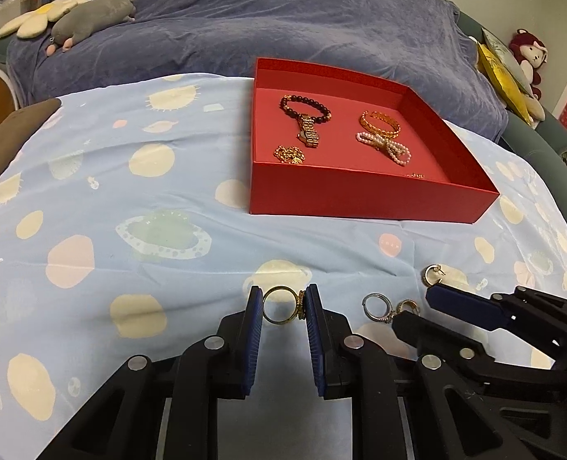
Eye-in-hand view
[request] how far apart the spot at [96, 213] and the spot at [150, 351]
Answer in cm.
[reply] 11.7cm
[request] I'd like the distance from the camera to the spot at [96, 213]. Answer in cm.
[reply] 16.1cm
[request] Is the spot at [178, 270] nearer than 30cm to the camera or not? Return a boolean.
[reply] true
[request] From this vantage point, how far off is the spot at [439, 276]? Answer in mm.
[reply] 177mm
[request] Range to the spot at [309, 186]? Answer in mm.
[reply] 166mm
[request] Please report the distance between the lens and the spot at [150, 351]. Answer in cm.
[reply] 11.6cm
